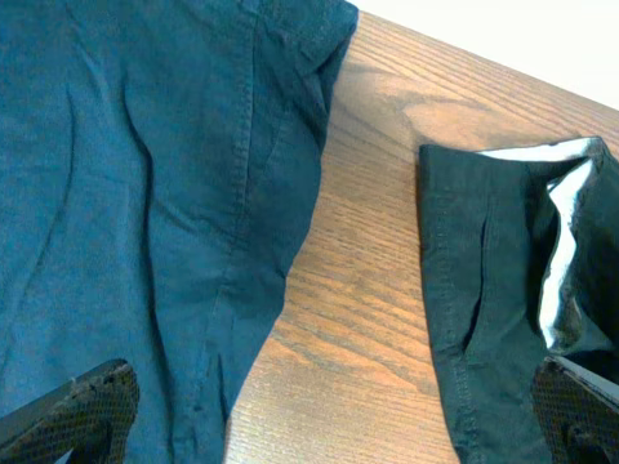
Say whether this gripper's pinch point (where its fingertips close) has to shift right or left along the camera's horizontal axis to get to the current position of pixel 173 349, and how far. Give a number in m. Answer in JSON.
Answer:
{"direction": "left", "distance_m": 0.091}

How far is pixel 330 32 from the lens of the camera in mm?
320

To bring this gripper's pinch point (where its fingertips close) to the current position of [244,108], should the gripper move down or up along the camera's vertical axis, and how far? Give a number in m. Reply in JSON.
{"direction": "up", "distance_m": 0.122}

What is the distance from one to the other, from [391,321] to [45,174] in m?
0.262

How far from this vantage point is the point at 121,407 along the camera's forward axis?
9.3 cm

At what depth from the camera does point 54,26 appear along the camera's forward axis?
0.270 m

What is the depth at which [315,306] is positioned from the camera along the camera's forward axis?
1.093 feet

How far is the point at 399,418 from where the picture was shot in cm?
31.9

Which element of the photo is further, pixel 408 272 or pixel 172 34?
pixel 408 272

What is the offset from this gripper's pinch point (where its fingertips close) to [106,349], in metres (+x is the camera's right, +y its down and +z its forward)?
(-0.128, 0.038, 0.166)

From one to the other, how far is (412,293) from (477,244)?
0.258 ft

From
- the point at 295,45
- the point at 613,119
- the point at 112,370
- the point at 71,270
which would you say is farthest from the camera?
the point at 613,119

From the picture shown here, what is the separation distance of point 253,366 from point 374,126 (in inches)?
9.29

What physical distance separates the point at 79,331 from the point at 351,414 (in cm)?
19.5

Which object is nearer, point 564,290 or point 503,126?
point 564,290

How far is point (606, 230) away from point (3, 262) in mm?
475

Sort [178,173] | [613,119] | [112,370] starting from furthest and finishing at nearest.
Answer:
[613,119]
[178,173]
[112,370]

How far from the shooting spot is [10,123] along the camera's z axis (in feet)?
0.843

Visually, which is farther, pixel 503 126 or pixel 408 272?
pixel 503 126

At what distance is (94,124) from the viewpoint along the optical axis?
268 millimetres

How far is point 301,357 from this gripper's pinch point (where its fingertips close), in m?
0.234

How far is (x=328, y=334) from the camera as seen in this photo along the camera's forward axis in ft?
1.077

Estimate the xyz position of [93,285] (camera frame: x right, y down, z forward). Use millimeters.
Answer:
(-130, 33, 262)

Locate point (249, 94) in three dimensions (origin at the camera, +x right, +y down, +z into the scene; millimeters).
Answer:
(-43, -100, 308)

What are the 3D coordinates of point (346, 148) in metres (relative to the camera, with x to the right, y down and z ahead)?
(0.034, -0.075, 0.378)

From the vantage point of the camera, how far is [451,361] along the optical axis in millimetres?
337

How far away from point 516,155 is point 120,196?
1.158ft
